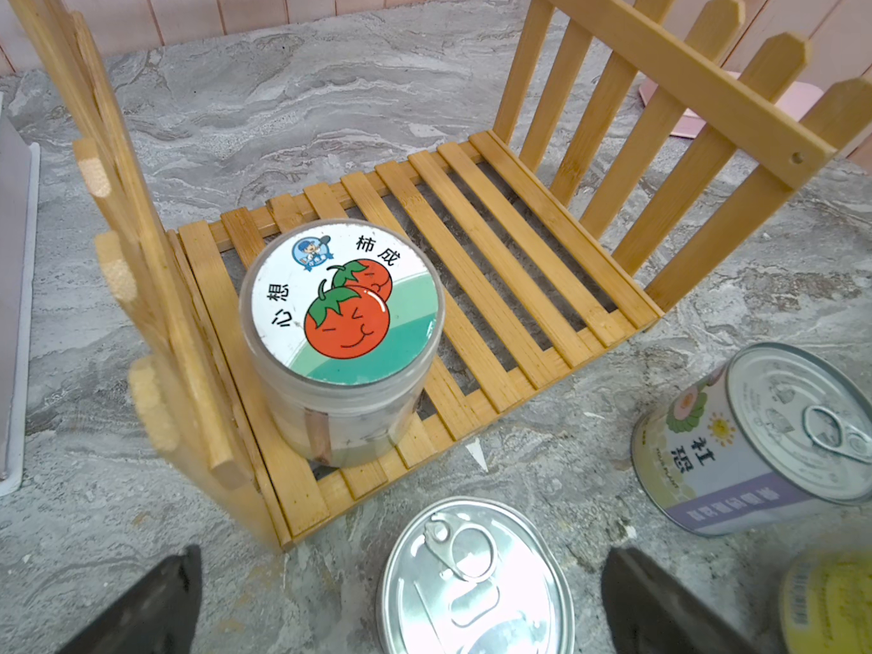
**The gripper needs to line up with the purple-labelled can; what side-to-side move does that take?
(1) right by 0.16m
(2) left by 0.16m**
1

**Estimate the vertical offset, in the tool frame, from the end-effector axis to the tomato jar at (342,299). In m, please. Roughly is fine.**
up by 0.02m

**Does the tomato jar at (342,299) appear on the right-hand side relative to the gripper?
(1) Yes
(2) No**
2

**Distance from the jaw tips to the purple-labelled can along the approach axis?
(1) 0.03m
(2) 0.02m
(3) 0.09m
(4) 0.05m**
3

**From the camera, how far is the tomato jar at (342,299)?
(1) 0.08m
(2) 0.17m
(3) 0.06m
(4) 0.12m**
2

